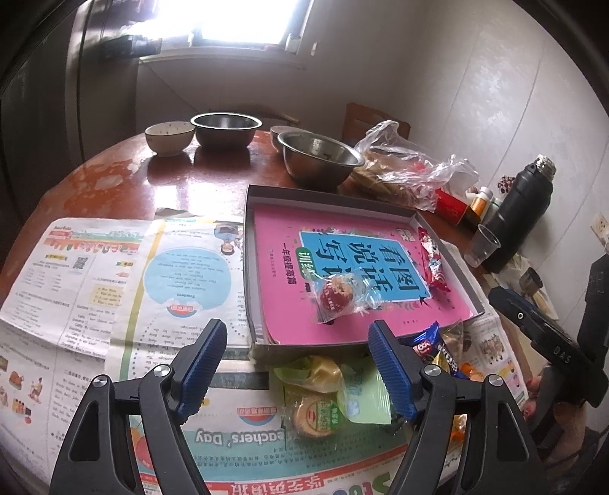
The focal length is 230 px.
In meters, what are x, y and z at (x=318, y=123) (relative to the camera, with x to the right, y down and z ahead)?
(0.110, -0.811, 1.216)

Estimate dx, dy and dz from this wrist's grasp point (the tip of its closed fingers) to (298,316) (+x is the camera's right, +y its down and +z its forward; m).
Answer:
(-0.001, 0.016, 0.082)

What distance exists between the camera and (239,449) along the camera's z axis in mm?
127

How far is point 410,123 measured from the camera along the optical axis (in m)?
1.082

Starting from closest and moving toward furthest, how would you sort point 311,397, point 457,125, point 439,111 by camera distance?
point 311,397 < point 457,125 < point 439,111

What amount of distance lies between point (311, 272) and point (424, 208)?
1.239 feet

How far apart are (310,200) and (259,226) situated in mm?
95

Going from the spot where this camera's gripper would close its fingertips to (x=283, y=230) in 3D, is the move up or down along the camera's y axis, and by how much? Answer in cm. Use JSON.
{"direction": "up", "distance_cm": 7.3}

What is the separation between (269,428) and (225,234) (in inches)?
8.62

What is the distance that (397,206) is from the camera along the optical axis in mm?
375

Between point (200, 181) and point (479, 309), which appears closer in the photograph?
point (479, 309)

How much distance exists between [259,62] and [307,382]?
4.444 feet

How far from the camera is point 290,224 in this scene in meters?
0.307

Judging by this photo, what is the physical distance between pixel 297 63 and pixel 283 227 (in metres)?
1.191

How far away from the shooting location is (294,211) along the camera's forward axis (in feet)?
1.077

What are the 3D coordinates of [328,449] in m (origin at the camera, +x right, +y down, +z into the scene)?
(0.023, 0.149, 0.141)

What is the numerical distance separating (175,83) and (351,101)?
100.5 centimetres

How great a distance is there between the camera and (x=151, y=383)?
6.1 cm

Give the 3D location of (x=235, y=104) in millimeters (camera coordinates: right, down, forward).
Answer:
(-349, -845, 1030)

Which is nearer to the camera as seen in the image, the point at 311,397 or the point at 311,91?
the point at 311,397

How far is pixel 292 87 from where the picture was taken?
103.2 cm

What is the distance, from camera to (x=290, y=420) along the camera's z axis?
154mm

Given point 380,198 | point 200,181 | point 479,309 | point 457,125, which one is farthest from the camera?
point 457,125

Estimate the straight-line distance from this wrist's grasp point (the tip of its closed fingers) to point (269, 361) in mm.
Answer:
71

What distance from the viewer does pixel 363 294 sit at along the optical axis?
0.223 m

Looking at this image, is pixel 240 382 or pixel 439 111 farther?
pixel 439 111

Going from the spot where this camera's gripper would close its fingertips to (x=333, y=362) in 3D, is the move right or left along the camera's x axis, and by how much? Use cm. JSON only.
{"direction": "right", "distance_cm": 2.7}
